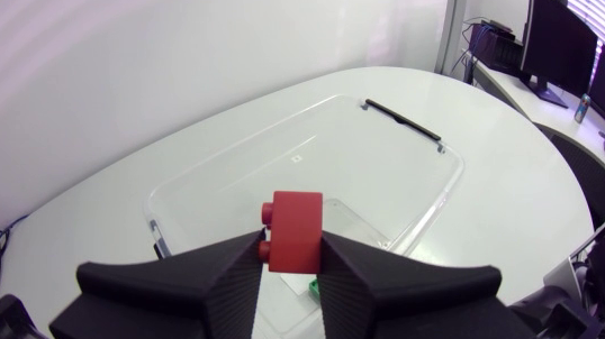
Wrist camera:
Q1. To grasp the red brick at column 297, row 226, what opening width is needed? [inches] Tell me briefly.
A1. The real width of the red brick at column 297, row 226 is roughly 0.9in.

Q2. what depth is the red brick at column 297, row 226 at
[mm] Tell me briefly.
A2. Along the camera's viewing axis, the red brick at column 297, row 226 is 101mm out.

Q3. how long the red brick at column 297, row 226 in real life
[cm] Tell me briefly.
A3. Measured along its longest side, the red brick at column 297, row 226 is about 3.4cm.

